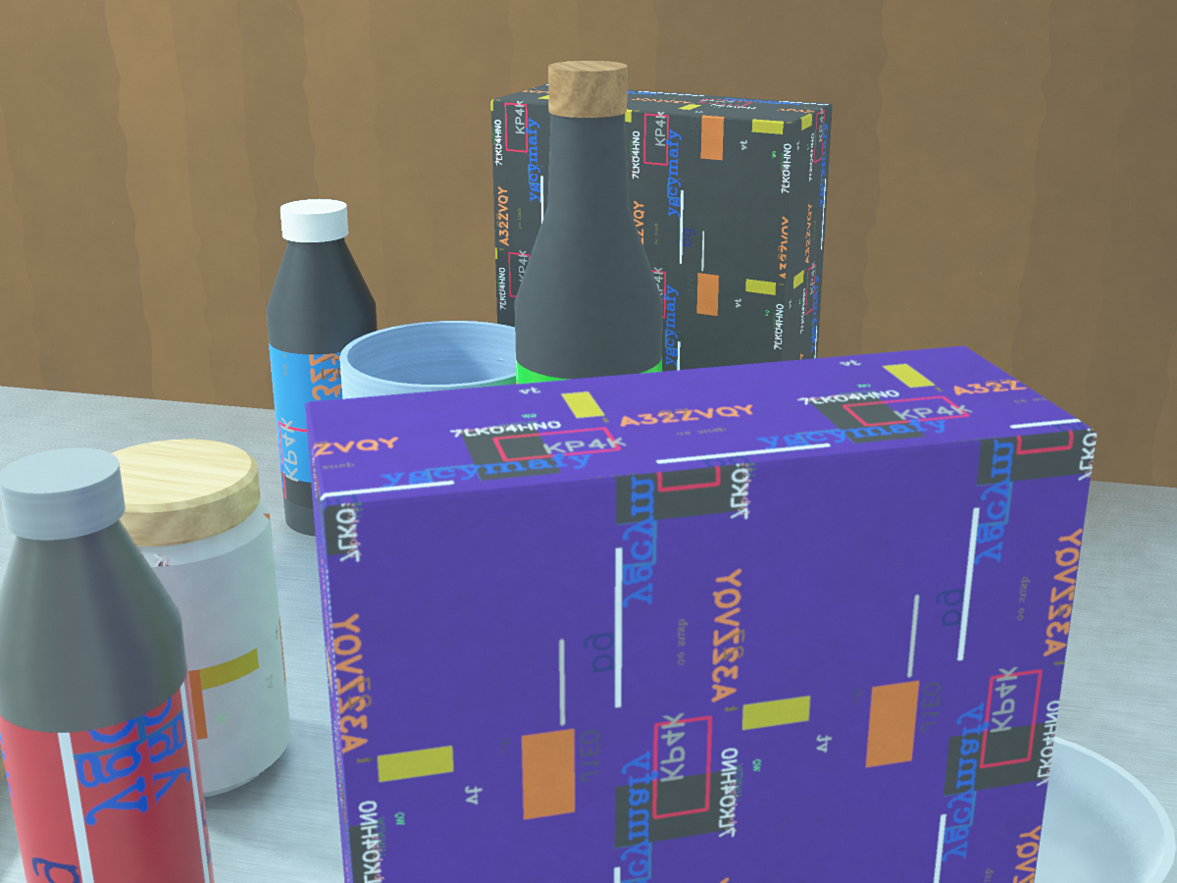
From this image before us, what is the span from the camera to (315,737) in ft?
1.77

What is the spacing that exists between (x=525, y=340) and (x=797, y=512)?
0.29 meters

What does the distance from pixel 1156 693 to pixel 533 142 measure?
362mm

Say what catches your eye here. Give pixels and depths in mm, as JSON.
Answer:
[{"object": "bottle", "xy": [93, 687], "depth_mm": 373}]

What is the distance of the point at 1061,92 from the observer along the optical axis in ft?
3.02

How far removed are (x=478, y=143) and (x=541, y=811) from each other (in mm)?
777

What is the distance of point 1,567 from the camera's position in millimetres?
669

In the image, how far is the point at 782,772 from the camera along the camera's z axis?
1.037ft

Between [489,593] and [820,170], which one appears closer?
[489,593]

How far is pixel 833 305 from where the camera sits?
3.298ft

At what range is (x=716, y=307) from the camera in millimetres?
662

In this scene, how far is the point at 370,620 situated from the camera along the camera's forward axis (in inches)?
10.96

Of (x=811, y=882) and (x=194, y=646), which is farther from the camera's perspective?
(x=194, y=646)

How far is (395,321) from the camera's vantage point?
3.573ft

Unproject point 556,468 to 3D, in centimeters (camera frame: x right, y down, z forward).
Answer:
(-0.6, 0.5, 28.4)

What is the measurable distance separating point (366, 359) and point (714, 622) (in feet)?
1.27

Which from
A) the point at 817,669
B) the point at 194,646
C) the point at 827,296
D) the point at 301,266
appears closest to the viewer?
the point at 817,669

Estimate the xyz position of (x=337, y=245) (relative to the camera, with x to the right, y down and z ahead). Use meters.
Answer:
(-0.115, -0.090, 0.662)
